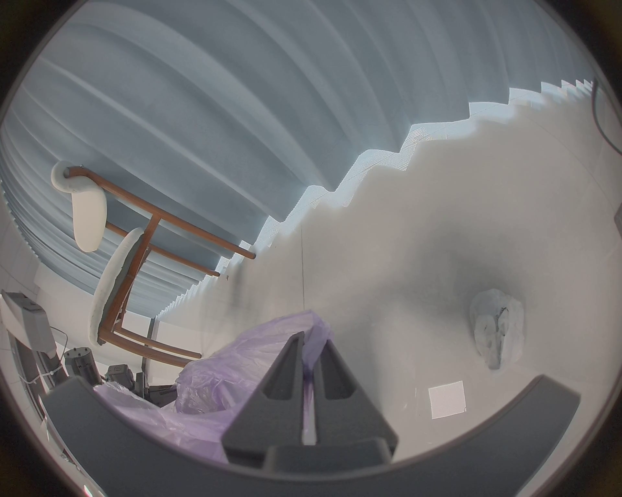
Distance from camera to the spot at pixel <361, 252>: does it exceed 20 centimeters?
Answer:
Yes
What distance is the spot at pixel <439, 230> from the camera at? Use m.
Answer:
It's 0.273 meters away.
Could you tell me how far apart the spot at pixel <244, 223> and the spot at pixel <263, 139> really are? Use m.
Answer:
Approximately 0.316 meters.
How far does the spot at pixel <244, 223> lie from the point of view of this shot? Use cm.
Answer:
61.6 centimeters or so.
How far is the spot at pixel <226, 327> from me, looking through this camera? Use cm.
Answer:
The spot at pixel <226, 327> sits about 59.6 centimeters away.
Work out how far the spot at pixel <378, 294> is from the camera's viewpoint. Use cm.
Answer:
Depth: 30.1 centimeters.
